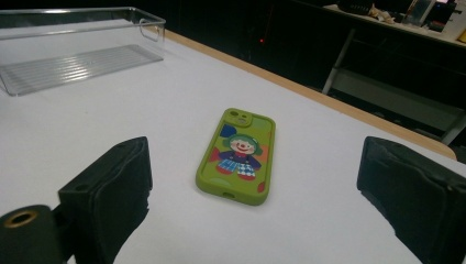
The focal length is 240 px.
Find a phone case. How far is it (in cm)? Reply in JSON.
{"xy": [235, 167], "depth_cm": 25.4}
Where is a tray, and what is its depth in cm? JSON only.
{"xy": [65, 46], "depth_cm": 34.6}
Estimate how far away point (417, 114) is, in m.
1.507
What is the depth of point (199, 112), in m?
0.347
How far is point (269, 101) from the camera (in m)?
0.414
